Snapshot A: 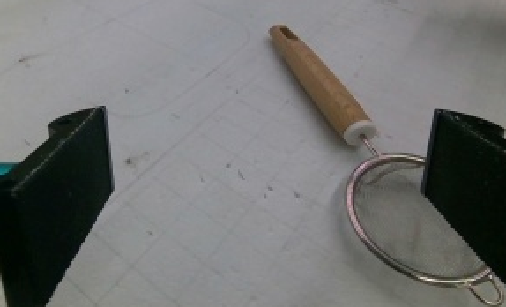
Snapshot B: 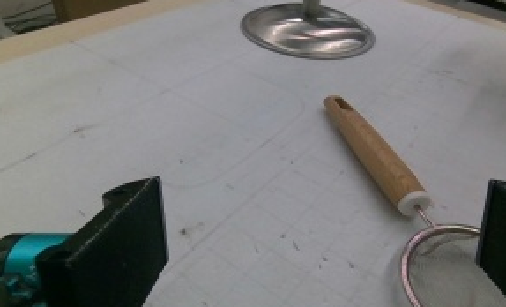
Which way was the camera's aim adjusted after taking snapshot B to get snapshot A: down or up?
down
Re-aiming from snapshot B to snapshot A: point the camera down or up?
down
